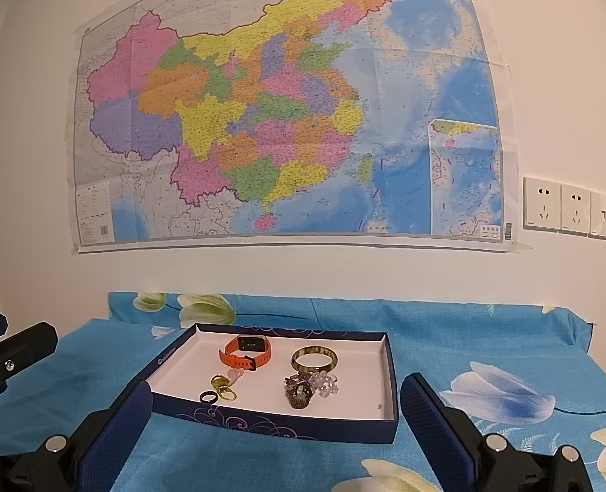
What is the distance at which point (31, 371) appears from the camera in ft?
1.029

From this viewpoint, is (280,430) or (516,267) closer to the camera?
(280,430)

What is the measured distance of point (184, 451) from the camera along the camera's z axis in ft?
0.744

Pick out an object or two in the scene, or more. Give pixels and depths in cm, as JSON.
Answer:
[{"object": "blue desk", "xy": [252, 488], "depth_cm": 19.0}, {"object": "tray", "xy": [273, 423], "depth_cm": 25.2}]

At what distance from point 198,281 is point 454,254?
0.469 metres

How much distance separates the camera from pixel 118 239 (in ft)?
1.937

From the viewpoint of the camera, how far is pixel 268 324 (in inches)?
20.23

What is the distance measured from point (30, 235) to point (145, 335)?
24.56 inches

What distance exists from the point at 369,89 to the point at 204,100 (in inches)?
11.32

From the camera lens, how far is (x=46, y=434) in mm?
203

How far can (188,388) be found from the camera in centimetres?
32.8

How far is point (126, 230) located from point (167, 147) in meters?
0.202

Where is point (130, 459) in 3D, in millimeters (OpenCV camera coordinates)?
(-163, 199, 204)

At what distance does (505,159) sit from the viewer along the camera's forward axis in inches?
16.57

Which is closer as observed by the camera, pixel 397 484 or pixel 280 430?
pixel 397 484

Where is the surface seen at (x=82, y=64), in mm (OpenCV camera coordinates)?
(-540, -507, 539)

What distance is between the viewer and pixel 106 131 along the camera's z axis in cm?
55.5
